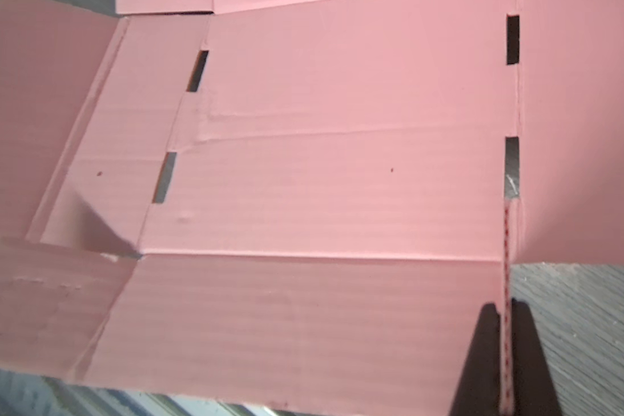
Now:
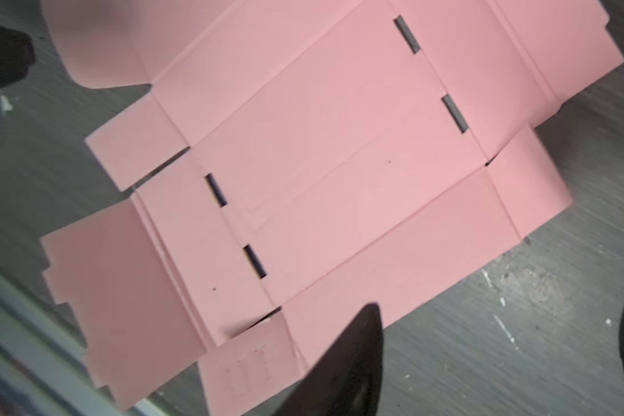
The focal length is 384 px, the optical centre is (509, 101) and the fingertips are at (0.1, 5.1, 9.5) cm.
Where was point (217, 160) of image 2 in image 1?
[223, 43]
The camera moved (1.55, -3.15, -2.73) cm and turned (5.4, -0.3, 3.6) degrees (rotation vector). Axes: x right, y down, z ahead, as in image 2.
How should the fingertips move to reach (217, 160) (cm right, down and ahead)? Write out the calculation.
Same point in image 1: (223, 43)
Lens distortion: small, but non-square pixels can throw off triangulation
Depth by eye: about 21.8 cm
Right of the camera: about -16.6 cm
Down from the camera: about 3.1 cm
Offset = (right, down, depth) - fingertips = (-16.6, 3.1, 21.8) - (0.1, 5.1, 9.5) = (-16.7, -2.0, 12.3) cm
Between the fingers? no
